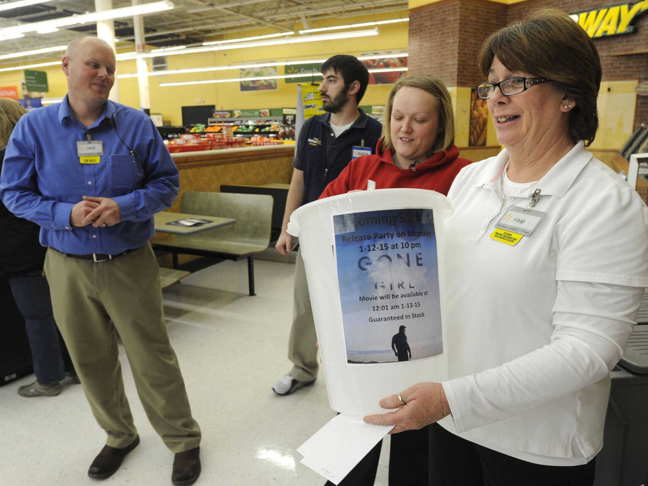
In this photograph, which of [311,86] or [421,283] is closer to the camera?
[421,283]

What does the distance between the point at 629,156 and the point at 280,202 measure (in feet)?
18.4

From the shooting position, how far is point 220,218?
4.21m

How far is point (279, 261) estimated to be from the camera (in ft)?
17.8

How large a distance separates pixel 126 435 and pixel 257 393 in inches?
29.9

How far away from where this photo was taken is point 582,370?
769 millimetres

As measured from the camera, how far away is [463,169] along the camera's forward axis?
43.7 inches

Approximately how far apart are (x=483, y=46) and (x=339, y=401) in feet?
2.54

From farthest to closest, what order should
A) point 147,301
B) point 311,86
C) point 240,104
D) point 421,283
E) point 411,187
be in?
point 240,104 > point 311,86 > point 147,301 > point 411,187 > point 421,283

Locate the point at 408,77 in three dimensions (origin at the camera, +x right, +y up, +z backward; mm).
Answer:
(282, 549, -1579)

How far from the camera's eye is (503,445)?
953 millimetres

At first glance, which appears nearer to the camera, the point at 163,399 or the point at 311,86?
the point at 163,399

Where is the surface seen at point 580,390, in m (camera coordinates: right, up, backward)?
(0.48, -0.27, -0.88)

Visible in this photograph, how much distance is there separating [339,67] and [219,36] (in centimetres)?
2084

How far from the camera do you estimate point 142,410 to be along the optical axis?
8.31ft

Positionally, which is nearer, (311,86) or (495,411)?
(495,411)

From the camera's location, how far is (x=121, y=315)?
1889 mm

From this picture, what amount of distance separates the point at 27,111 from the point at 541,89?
96.7 inches

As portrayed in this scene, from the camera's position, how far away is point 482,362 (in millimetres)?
932

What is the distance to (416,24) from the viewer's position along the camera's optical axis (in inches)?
464

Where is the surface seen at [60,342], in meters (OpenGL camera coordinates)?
(-1.53, -0.58, -2.78)

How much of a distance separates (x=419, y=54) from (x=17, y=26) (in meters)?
9.07

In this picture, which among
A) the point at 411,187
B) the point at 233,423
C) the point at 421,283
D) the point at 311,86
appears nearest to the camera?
the point at 421,283
